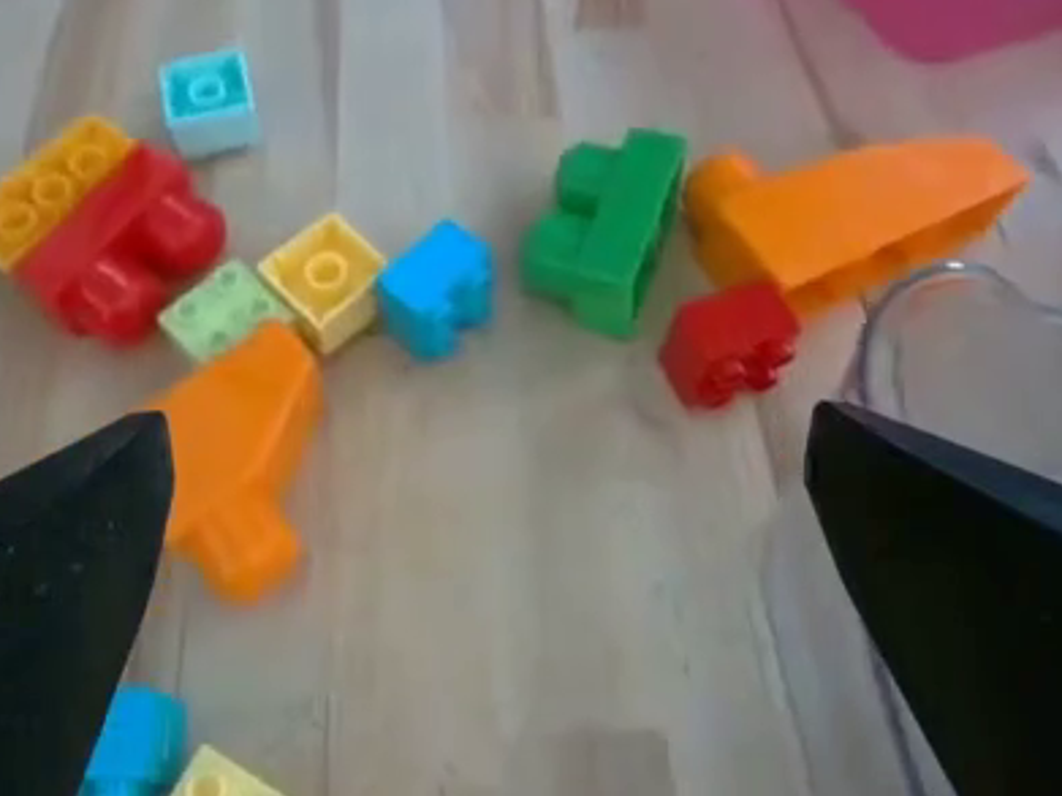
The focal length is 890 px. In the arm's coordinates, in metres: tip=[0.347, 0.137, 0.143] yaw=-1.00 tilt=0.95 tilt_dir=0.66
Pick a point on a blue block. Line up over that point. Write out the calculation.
Blue block: pixel (433, 289)
Where the gripper would land: (534, 694)
Error right in the image ≈ -0.024 m
Error up in the image ≈ 0.107 m
Image right, in the arm's axes = (cos(yaw), sin(yaw)) = (cos(-1.00), sin(-1.00)) = (0.540, -0.841)
Image up, in the arm's axes = (-sin(yaw), cos(yaw)) = (0.841, 0.540)
Move = error right × image right + error up × image up = -0.024 × (0.540, -0.841) + 0.107 × (0.841, 0.540) = (0.077, 0.078) m
Target = tip + move = (0.347, 0.137) + (0.077, 0.078) = (0.424, 0.215) m
Distance to move = √(0.077² + 0.078²) = 0.110 m
Lined up before moving (within 0.02 m)? 0.110 ≥ 0.02, so no
